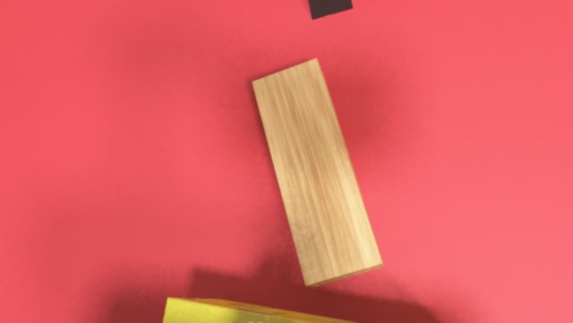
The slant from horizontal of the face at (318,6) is 90 deg.
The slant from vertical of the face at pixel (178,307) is 90 deg.
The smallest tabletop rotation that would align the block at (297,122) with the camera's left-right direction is 75 deg.
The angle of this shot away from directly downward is 21 deg.
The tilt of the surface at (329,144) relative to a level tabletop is 0 deg.
